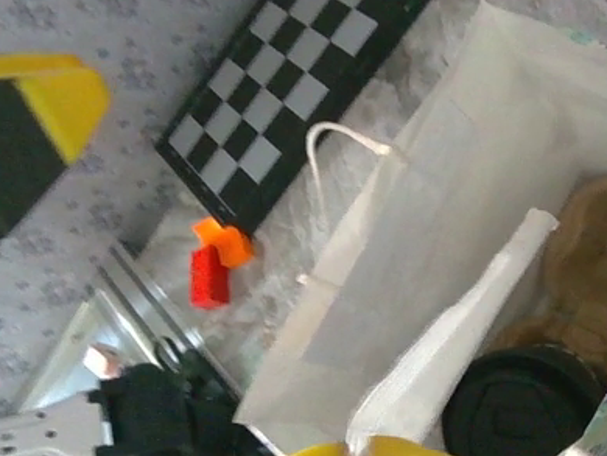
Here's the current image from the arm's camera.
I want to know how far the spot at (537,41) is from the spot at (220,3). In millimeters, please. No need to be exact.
roughly 556 mm
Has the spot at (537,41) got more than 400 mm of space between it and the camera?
nope
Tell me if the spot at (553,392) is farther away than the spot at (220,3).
nope
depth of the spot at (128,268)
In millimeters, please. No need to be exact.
roughly 777 mm
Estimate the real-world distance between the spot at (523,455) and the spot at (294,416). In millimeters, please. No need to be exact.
roughly 123 mm
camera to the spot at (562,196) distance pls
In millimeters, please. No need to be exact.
roughly 400 mm
